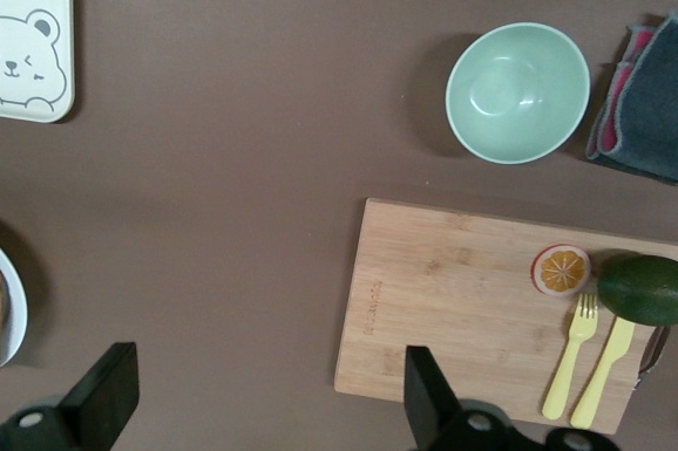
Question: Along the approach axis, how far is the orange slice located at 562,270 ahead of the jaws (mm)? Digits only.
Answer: 294

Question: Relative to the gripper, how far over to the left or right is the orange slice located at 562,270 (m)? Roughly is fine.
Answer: right: 0.28

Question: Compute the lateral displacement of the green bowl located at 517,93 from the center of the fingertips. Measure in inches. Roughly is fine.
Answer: right: 8

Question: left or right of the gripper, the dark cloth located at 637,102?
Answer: right

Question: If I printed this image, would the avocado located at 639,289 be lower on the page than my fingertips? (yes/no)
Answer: no

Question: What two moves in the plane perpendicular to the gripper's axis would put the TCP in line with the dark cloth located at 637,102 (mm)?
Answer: right: 318 / up: 112

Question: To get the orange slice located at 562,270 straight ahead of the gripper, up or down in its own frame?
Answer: down

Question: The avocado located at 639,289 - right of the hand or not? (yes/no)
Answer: yes

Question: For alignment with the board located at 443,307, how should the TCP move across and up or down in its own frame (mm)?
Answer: right: 164 / down: 104

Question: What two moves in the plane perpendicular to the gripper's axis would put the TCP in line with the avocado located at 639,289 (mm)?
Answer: right: 319 / down: 59

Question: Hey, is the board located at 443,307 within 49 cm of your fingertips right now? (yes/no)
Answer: yes

